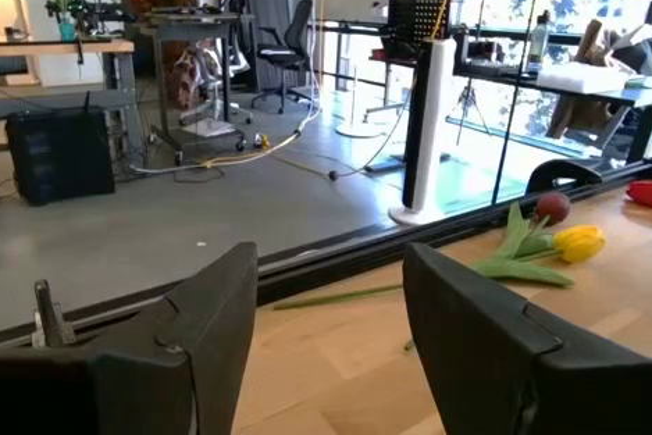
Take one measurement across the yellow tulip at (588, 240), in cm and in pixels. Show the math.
Actual span ≈ 4.6 cm
Opposite edges: (559, 250), (604, 235)
Apparent span = √((604 − 559)² + (250 − 235)²) = 47 px
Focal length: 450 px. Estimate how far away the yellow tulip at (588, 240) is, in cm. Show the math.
Depth = focal length × actual span / apparent span = 450 × 4.6 / 47 = 44.0 cm
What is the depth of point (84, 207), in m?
2.503
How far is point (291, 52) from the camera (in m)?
3.723
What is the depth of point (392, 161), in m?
3.166
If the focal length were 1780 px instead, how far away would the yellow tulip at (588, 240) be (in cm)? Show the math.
Depth = focal length × actual span / apparent span = 1780 × 4.6 / 47 = 174.2 cm
